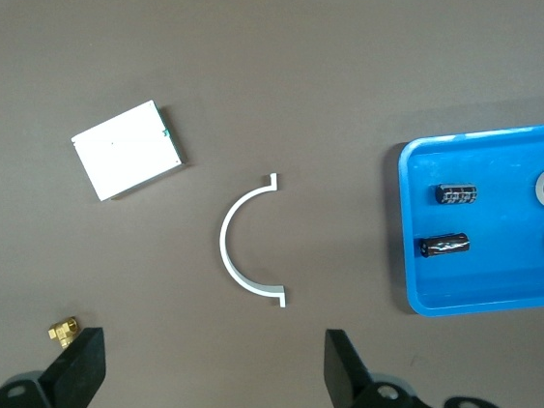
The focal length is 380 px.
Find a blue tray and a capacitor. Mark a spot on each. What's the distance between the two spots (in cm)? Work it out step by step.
Blue tray: pixel (498, 276), depth ~ 57.3 cm
Capacitor: pixel (448, 243), depth ~ 54.1 cm
Gap in the image plane ~ 10.9 cm
Depth gap = 57.3 - 54.1 = 3.2 cm
Distance = sqrt(gap in the image plane**2 + depth gap**2) = sqrt(10.9**2 + 3.2**2) = 11.4 cm
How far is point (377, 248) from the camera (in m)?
0.57
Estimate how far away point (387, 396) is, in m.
0.10
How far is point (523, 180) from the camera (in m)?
0.56
